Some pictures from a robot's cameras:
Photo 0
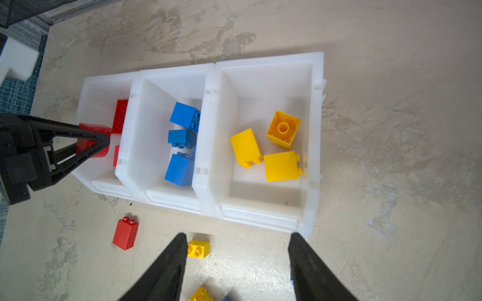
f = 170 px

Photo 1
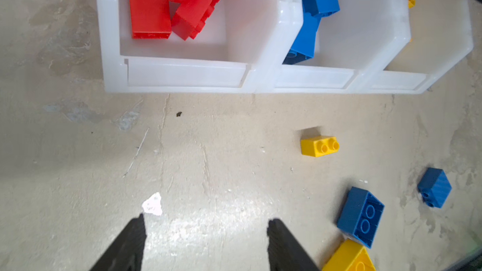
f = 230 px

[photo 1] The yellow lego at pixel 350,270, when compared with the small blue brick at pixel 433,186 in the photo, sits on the left.
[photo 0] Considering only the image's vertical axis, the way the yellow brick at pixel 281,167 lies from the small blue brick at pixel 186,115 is down.
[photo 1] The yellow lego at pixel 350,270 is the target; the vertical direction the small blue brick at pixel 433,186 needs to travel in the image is down.
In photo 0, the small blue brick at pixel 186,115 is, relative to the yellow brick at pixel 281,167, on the left.
